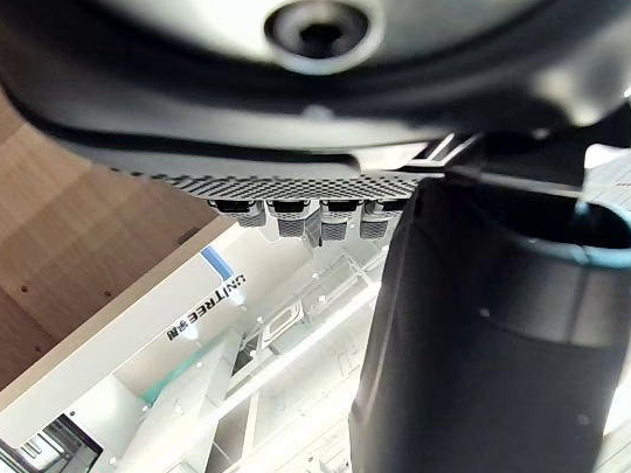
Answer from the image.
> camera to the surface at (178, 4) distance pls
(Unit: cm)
about 3.9 centimetres
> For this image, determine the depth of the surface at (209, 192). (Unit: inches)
about 2.9 inches
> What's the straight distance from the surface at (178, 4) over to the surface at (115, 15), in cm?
about 0.8 centimetres
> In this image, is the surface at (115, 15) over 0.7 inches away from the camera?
yes
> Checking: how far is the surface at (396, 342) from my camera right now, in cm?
about 5.9 centimetres
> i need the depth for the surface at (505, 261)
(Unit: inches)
about 1.8 inches
